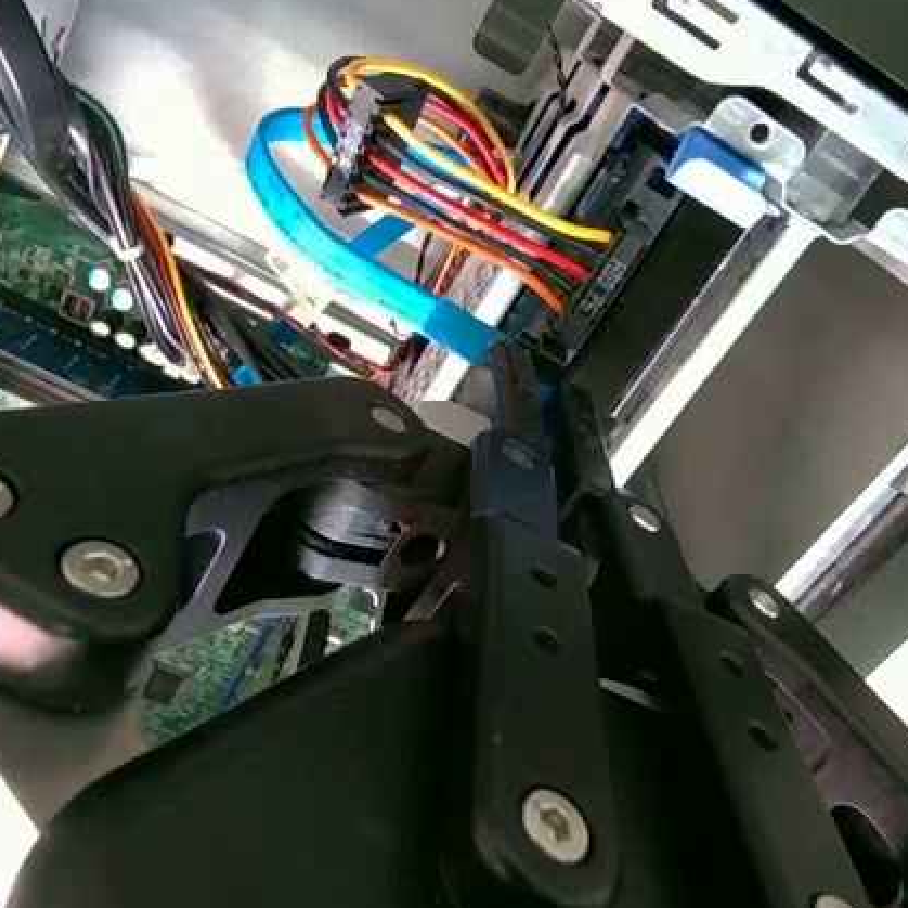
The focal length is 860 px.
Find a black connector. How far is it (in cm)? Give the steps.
Pixel: (380, 92)
Opposite edges: (336, 206), (400, 78)
Size in pixels = sqrt((400 - 336)**2 + (206 - 78)**2) = 143 px
Actual size ~ 2.4 cm
Depth = focal length * actual size / size in pixels = 860 * 2.4 / 143 = 14.4 cm
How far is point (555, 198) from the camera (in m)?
0.155
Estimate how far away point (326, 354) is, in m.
0.277
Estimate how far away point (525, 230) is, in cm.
15.0
